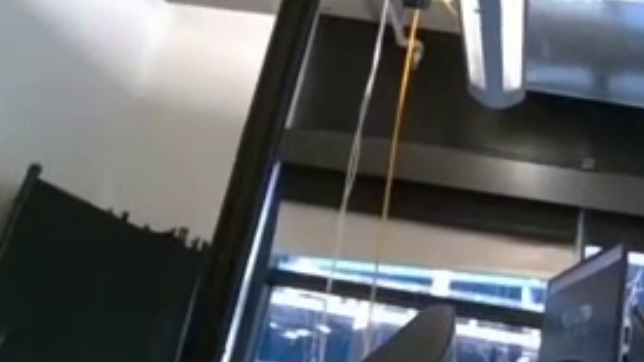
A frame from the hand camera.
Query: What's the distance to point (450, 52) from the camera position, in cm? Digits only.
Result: 430.8
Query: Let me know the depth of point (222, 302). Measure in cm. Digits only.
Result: 86.0
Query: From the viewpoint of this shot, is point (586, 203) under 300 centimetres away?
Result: No.
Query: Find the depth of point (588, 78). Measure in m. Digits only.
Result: 3.695
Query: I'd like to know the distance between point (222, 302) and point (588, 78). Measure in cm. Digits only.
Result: 324.6
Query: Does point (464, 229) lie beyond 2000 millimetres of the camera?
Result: Yes.
